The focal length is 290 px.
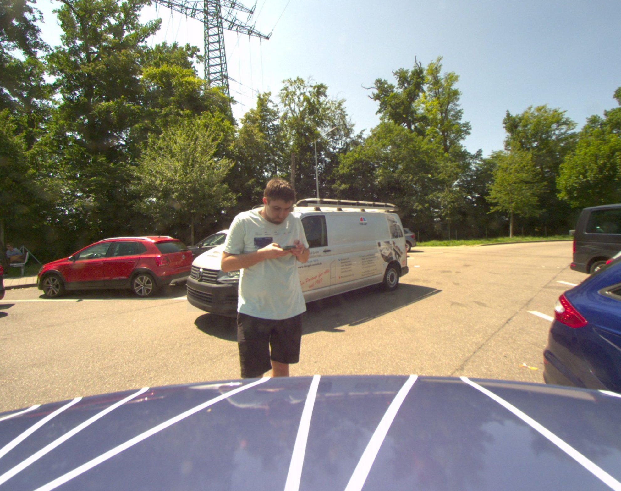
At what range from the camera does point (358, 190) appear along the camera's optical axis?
2572cm

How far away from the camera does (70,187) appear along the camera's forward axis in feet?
70.7

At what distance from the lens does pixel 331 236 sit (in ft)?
17.6

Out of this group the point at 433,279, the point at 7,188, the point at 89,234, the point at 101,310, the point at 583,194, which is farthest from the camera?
the point at 583,194

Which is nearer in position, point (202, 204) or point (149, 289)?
point (149, 289)

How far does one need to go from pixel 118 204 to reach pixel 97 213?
2.19 metres

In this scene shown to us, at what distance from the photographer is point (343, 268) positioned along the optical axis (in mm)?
5475

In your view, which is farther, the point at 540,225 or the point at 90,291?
the point at 540,225

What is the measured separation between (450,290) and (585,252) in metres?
3.17

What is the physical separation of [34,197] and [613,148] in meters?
39.5

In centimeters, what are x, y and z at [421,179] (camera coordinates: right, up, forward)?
(1040, 612, 2607)

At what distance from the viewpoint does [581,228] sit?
6.69 m

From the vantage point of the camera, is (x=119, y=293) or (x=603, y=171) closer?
(x=119, y=293)

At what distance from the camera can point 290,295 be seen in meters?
2.06

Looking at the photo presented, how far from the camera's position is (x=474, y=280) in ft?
27.4

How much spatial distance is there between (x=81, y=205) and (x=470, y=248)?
25.9 meters

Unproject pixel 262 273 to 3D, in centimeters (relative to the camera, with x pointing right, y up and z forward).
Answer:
(-30, -18, 186)

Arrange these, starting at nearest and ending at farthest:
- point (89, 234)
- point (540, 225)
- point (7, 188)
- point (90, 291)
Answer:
point (90, 291) → point (7, 188) → point (89, 234) → point (540, 225)

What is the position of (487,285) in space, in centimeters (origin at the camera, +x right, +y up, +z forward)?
(476, -106, 760)

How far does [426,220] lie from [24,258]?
31537 mm

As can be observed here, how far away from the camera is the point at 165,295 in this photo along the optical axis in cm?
794

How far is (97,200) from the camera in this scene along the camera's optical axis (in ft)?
71.9

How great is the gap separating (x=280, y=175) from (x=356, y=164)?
788 centimetres
